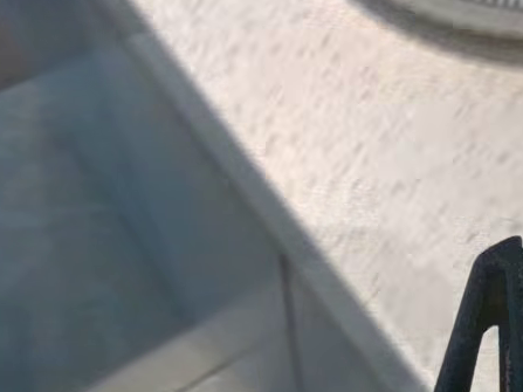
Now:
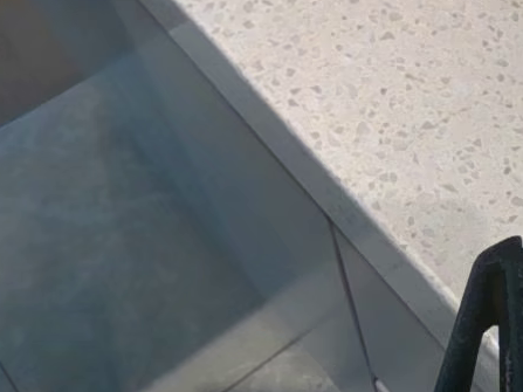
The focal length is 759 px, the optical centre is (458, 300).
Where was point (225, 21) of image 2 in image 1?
[208, 63]
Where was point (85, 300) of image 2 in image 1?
[6, 305]
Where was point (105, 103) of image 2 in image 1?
[49, 106]
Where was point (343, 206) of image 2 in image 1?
[308, 255]
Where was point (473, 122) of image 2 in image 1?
[442, 187]
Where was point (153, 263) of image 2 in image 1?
[83, 274]
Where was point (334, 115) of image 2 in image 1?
[308, 167]
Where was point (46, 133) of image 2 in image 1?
out of view
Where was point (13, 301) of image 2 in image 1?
out of view
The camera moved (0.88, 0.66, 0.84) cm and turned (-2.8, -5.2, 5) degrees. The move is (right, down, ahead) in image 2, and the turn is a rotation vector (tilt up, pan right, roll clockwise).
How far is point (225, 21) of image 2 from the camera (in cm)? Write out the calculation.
Same point in image 1: (208, 63)
Lens distortion: small
With the camera's turn undone = (208, 63) rotated by (2.8, 5.2, -5) degrees = (258, 48)
Parallax in x = 258 - 225 = 33 px
Pixels from centre = 258 - 458 = -200 px
Depth = (focal length × move right - pixels from centre × move ahead) / parallax = (759 × 0.88 - (-200) × 0.84) / 33 = (667.92 - (-168)) / 33 = 835.92 / 33 = 25.3 cm
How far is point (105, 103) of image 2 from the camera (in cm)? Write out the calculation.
Same point in image 1: (49, 106)
Lens distortion: small
With the camera's turn undone = (49, 106) rotated by (2.8, 5.2, -5) degrees = (113, 108)
Parallax in x = 113 - 105 = 8 px, too small to triangulate
Estimated depth ≈ 118.6 cm
